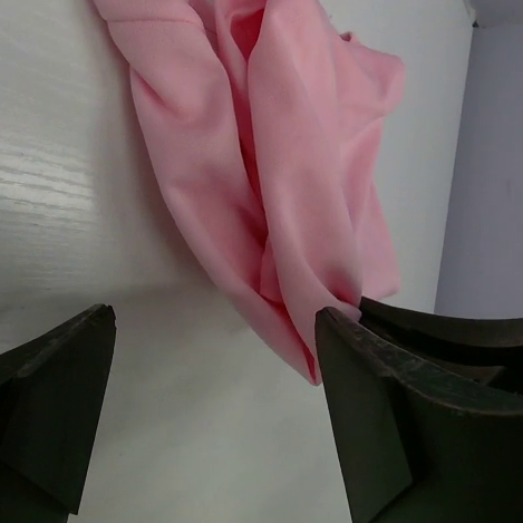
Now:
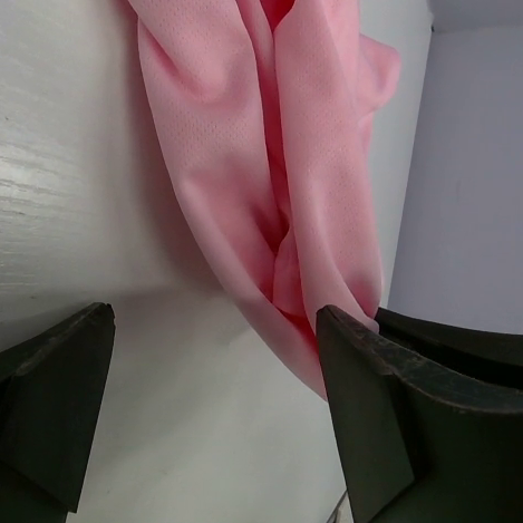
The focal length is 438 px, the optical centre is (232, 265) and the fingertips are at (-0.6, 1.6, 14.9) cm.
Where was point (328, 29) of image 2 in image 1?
[289, 56]
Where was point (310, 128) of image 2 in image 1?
[273, 144]
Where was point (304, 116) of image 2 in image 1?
[268, 134]
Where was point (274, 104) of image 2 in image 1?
[248, 121]
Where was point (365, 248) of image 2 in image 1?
[337, 243]
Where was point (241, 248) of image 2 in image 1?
[228, 246]
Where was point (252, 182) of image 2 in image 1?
[233, 188]
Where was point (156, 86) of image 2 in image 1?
[144, 113]
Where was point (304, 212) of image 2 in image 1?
[275, 213]
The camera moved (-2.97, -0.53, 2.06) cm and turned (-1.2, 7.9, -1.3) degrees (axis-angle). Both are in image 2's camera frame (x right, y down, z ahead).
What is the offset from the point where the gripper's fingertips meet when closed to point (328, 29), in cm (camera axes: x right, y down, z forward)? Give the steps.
Same point in image 1: (289, 56)
Lens distortion: small
Corrected for the turn = (289, 56) rotated by (1.2, -7.9, 1.3) degrees = (233, 47)
Shift in x = 233 - 328 = -95 px
Pixels from centre = 233 - 232 = 1 px
Depth = (focal length * move right - pixels from centre * move ahead) / shift = (438 * (-2.97) - 1 * 2.06) / (-95) = (-1300.86 - 2.06) / (-95) = -1302.92 / (-95) = 13.7 cm
Right of the camera = (x - centre x) * depth / focal length = (328 - 232) * 13.7 / 438 = 3.0 cm
Down from the camera = (y - centre y) * depth / focal length = (29 - 265) * 13.7 / 438 = -7.4 cm
From the fingertips = (right, down, depth) - fingertips = (3.0, -7.4, 13.7) - (-0.6, 1.6, 14.9) = (3.6, -9.0, -1.2) cm
If I closed now, would that point be between the fingertips? no
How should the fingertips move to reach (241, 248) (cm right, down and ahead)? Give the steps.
Same point in image 1: (228, 246)
Lens distortion: small
Corrected for the turn = (228, 246) rotated by (1.2, -7.9, 1.3) degrees = (168, 236)
Shift in x = 168 - 241 = -73 px
Pixels from centre = 168 - 232 = -64 px
Depth = (focal length * move right - pixels from centre * move ahead) / shift = (438 * (-2.97) - (-64) * 2.06) / (-73) = (-1300.86 - (-131.84)) / (-73) = -1169.02 / (-73) = 16.0 cm
Right of the camera = (x - centre x) * depth / focal length = (241 - 232) * 16.0 / 438 = 0.3 cm
Down from the camera = (y - centre y) * depth / focal length = (248 - 265) * 16.0 / 438 = -0.6 cm
From the fingertips = (right, down, depth) - fingertips = (0.3, -0.6, 16.0) - (-0.6, 1.6, 14.9) = (0.9, -2.2, 1.1) cm
If I closed now, would that point be between the fingertips? no
